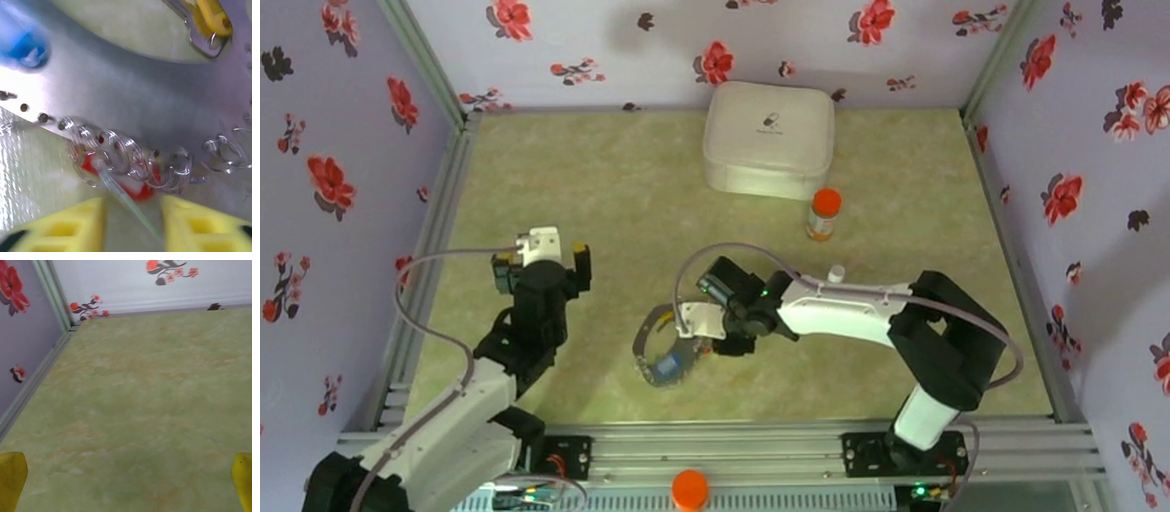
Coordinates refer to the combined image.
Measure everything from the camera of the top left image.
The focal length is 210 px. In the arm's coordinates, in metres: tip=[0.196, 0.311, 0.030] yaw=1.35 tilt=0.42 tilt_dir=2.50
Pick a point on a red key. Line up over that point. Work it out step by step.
Red key: at (138, 190)
Spot straight below the gripper: (128, 194)
Gap right in the picture ≈ 0.004 m
Gap up in the picture ≈ 0.003 m
Picture right, in the arm's axes = (cos(yaw), sin(yaw)) = (cos(1.35), sin(1.35)) = (0.219, 0.976)
Picture up, in the arm's axes = (-sin(yaw), cos(yaw)) = (-0.976, 0.219)
Move = gap right · picture right + gap up · picture up = 0.004 · (0.219, 0.976) + 0.003 · (-0.976, 0.219) = (-0.002, 0.005) m
New position = tip + move = (0.196, 0.311) + (-0.002, 0.005) = (0.194, 0.316) m
Length of the move = √((-0.002)² + 0.005²) = 0.005 m
Lined up before the move (within 0.02 m)? 0.005 < 0.02, so yes
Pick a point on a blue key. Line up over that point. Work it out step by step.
Blue key: at (21, 44)
Spot straight below the gripper: (128, 194)
Gap right in the picture ≈ -0.046 m
Gap up in the picture ≈ 0.074 m
Picture right, in the arm's axes = (cos(yaw), sin(yaw)) = (cos(1.35), sin(1.35)) = (0.219, 0.976)
Picture up, in the arm's axes = (-sin(yaw), cos(yaw)) = (-0.976, 0.219)
Move = gap right · picture right + gap up · picture up = -0.046 · (0.219, 0.976) + 0.074 · (-0.976, 0.219) = (-0.082, -0.029) m
New position = tip + move = (0.196, 0.311) + (-0.082, -0.029) = (0.114, 0.282) m
Length of the move = √((-0.082)² + (-0.029)²) = 0.087 m
Lined up before the move (within 0.02 m)? 0.087 ≥ 0.02, so no
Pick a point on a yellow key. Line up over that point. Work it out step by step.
Yellow key: at (207, 13)
Spot straight below the gripper: (128, 194)
Gap right in the picture ≈ 0.045 m
Gap up in the picture ≈ 0.095 m
Picture right, in the arm's axes = (cos(yaw), sin(yaw)) = (cos(1.35), sin(1.35)) = (0.219, 0.976)
Picture up, in the arm's axes = (-sin(yaw), cos(yaw)) = (-0.976, 0.219)
Move = gap right · picture right + gap up · picture up = 0.045 · (0.219, 0.976) + 0.095 · (-0.976, 0.219) = (-0.083, 0.065) m
New position = tip + move = (0.196, 0.311) + (-0.083, 0.065) = (0.113, 0.376) m
Length of the move = √((-0.083)² + 0.065²) = 0.105 m
Lined up before the move (within 0.02 m)? 0.105 ≥ 0.02, so no
